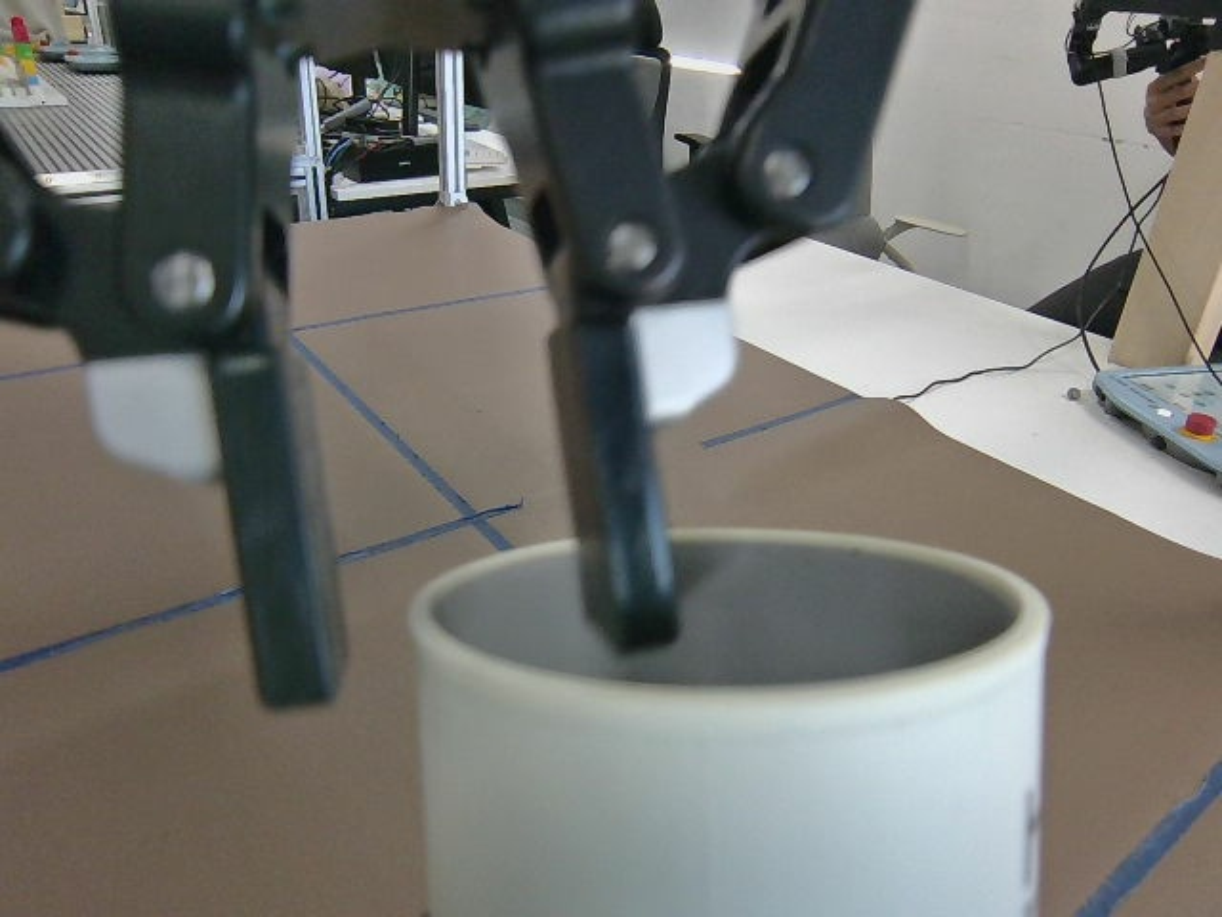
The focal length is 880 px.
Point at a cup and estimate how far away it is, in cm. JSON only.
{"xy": [825, 753], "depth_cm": 9.1}
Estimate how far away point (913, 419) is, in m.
0.780
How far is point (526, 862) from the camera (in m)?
0.098
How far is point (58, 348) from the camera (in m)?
0.819
